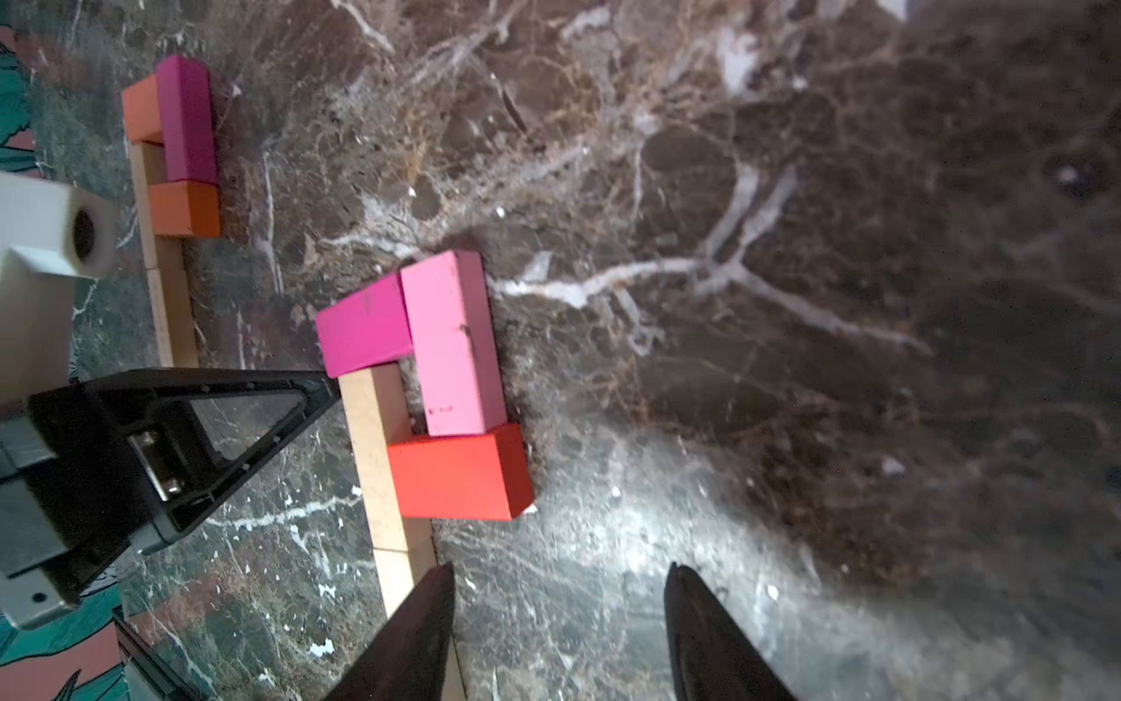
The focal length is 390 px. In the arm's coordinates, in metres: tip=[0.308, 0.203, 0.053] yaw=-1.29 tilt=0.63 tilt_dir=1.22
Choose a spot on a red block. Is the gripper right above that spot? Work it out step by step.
Red block: pixel (461, 475)
Where the gripper would land: (621, 511)
Offset right in the image ~ -0.056 m
Offset up in the image ~ 0.006 m
Image right, in the arm's axes = (cos(yaw), sin(yaw)) = (cos(-1.29), sin(-1.29)) = (0.277, -0.961)
Image up, in the arm's axes = (-sin(yaw), cos(yaw)) = (0.961, 0.277)
Move = offset right * image right + offset up * image up = -0.056 * (0.277, -0.961) + 0.006 * (0.961, 0.277) = (-0.010, 0.055) m
Target = tip + move = (0.308, 0.203) + (-0.010, 0.055) = (0.298, 0.258) m
Distance to move = sqrt((-0.010)**2 + 0.055**2) = 0.056 m
Lined up (within 0.02 m)? 0.056 >= 0.02, so no
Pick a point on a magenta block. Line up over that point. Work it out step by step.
Magenta block: pixel (181, 74)
Where the gripper would land: (621, 511)
Offset right in the image ~ -0.255 m
Offset up in the image ~ 0.184 m
Image right, in the arm's axes = (cos(yaw), sin(yaw)) = (cos(-1.29), sin(-1.29)) = (0.277, -0.961)
Image up, in the arm's axes = (-sin(yaw), cos(yaw)) = (0.961, 0.277)
Move = offset right * image right + offset up * image up = -0.255 * (0.277, -0.961) + 0.184 * (0.961, 0.277) = (0.106, 0.296) m
Target = tip + move = (0.308, 0.203) + (0.106, 0.296) = (0.414, 0.499) m
Distance to move = sqrt(0.106**2 + 0.296**2) = 0.314 m
Already lined up (within 0.02 m)? 0.314 >= 0.02, so no
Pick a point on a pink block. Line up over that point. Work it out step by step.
Pink block: pixel (445, 285)
Where the gripper would land: (621, 511)
Offset right in the image ~ -0.059 m
Offset up in the image ~ 0.070 m
Image right, in the arm's axes = (cos(yaw), sin(yaw)) = (cos(-1.29), sin(-1.29)) = (0.277, -0.961)
Image up, in the arm's axes = (-sin(yaw), cos(yaw)) = (0.961, 0.277)
Move = offset right * image right + offset up * image up = -0.059 * (0.277, -0.961) + 0.070 * (0.961, 0.277) = (0.051, 0.076) m
Target = tip + move = (0.308, 0.203) + (0.051, 0.076) = (0.359, 0.279) m
Distance to move = sqrt(0.051**2 + 0.076**2) = 0.092 m
Already lined up (within 0.02 m)? 0.092 >= 0.02, so no
